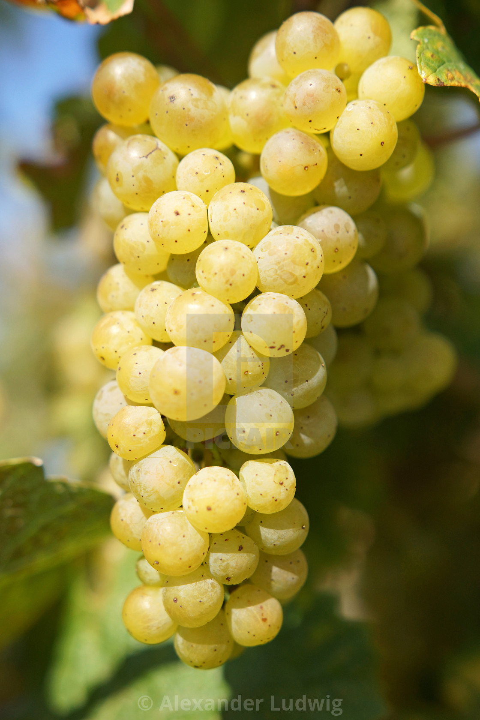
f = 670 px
How much jaw opening does the grape bunch at [253, 310] require?
A. 4cm
B. 7cm
B
Let me know the depth of the grape bunch at [253, 310].
A. 13cm
B. 8cm
A
how long is the grape bunch at [253, 310]
A. 9cm
B. 32cm
C. 21cm
D. 14cm
D
Give me the range from the camera to the green grape at [188, 113].
A. 26cm
B. 14cm
B
